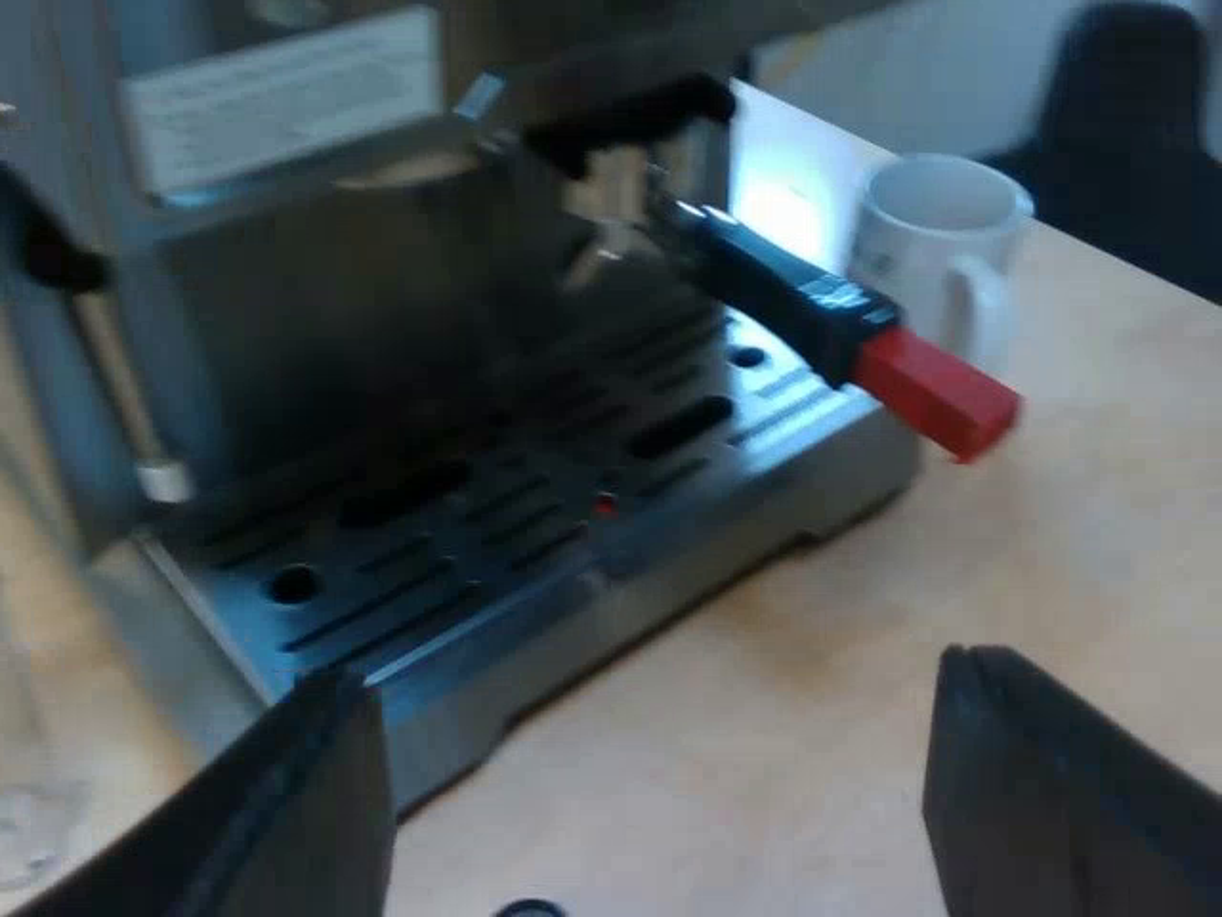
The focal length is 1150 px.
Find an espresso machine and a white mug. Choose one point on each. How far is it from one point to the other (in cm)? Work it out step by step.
Espresso machine: at (382, 383), depth ≈ 45.9 cm
White mug: at (938, 239), depth ≈ 52.9 cm
Gap across the image ≈ 24.9 cm
Depth gap = 52.9 - 45.9 = 7.0 cm
Total distance = sqrt(gap across the image^2 + depth gap^2) = sqrt(24.9^2 + 7.0^2) = 25.9 cm
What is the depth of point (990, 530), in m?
0.520
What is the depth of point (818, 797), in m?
0.413
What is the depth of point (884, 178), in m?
0.583
